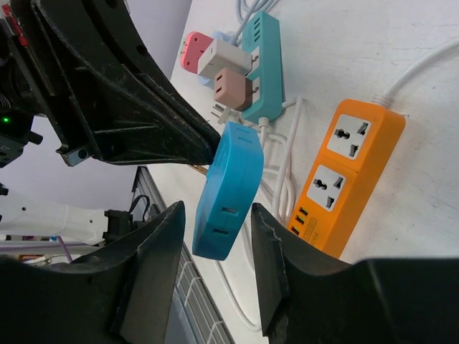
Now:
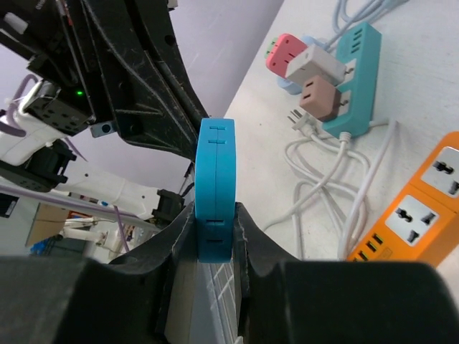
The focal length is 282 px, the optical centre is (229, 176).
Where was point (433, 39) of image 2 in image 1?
[319, 19]
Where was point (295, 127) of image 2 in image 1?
[220, 121]
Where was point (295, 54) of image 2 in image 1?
[204, 51]
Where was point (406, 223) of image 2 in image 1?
[323, 191]
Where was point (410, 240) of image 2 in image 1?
[328, 206]
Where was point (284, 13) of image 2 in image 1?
[194, 12]
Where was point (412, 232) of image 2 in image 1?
[329, 198]
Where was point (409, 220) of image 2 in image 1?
[325, 187]
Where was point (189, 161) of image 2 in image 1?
[133, 175]
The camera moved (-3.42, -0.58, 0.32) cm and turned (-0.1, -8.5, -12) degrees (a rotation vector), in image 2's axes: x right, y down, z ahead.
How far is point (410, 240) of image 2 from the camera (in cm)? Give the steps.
Match in image 1: (328, 206)
Lens distortion: small
Without the rotation = (328, 206) rotated by (0.1, 8.5, 12) degrees = (368, 233)
Disparity in x = 368 - 410 = -42 px
Pixels from centre = 368 - 229 = 139 px
Depth = (focal length * move right - pixels from centre * move ahead) / disparity = (282 * (-3.42) - 139 * 0.32) / (-42) = (-964.44 - 44.48) / (-42) = -1008.92 / (-42) = 24.0 cm
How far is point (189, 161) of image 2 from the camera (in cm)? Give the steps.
Match in image 1: (133, 175)
Lens distortion: small
Without the rotation = (133, 175) rotated by (0.1, 8.5, 12) degrees = (180, 160)
Disparity in x = 180 - 189 = -9 px, too small to triangulate
Depth by eye ~ 97.6 cm
